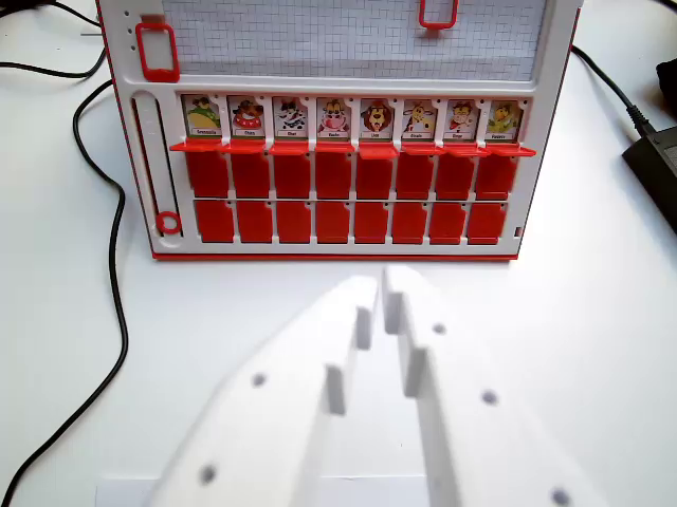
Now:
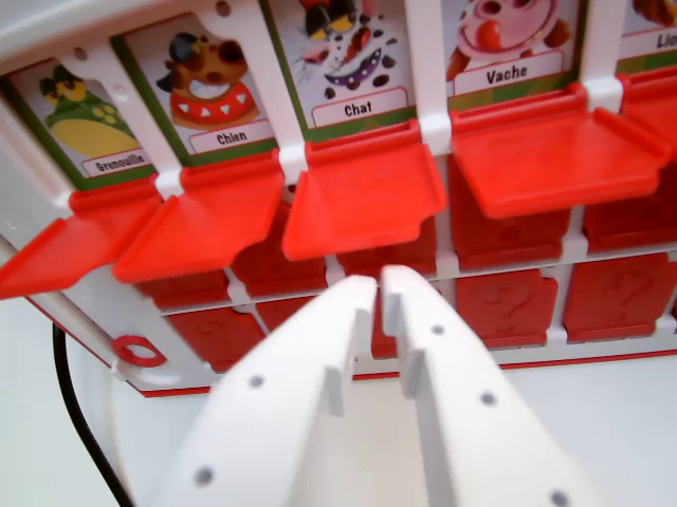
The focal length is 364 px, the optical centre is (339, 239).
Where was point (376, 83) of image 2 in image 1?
[298, 127]
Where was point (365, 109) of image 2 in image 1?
[294, 134]
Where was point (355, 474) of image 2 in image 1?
[258, 305]
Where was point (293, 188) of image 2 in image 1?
[266, 152]
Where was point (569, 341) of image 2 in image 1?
[356, 243]
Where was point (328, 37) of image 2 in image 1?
[287, 112]
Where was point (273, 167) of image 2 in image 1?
[262, 143]
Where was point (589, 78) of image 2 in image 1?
[352, 139]
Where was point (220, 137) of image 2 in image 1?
[246, 132]
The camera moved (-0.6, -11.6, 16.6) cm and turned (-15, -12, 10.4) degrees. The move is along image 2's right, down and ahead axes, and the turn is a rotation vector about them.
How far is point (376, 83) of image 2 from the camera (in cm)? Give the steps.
Same point in image 1: (298, 127)
Lens distortion: small
Corrected for the turn = (298, 127) rotated by (15, 12, -10.4) degrees = (343, 16)
Disparity in y = 16 − 83 = -67 px
Pixels from centre = 16 − 239 = -223 px
Depth = (focal length × move down − pixels from centre × move ahead) / disparity = (364 × (-11.6) − (-223) × 16.6) / (-67) = (-4222.4 − (-3701.8)) / (-67) = -520.6 / (-67) = 7.8 cm
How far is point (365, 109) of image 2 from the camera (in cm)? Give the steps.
Same point in image 1: (294, 134)
Lens distortion: small
Corrected for the turn = (294, 134) rotated by (15, 12, -10.4) degrees = (340, 26)
Disparity in y = 26 − 109 = -83 px
Pixels from centre = 26 − 239 = -213 px
Depth = (focal length × move down − pixels from centre × move ahead) / disparity = (364 × (-11.6) − (-213) × 16.6) / (-83) = (-4222.4 − (-3535.8)) / (-83) = -686.6 / (-83) = 8.3 cm
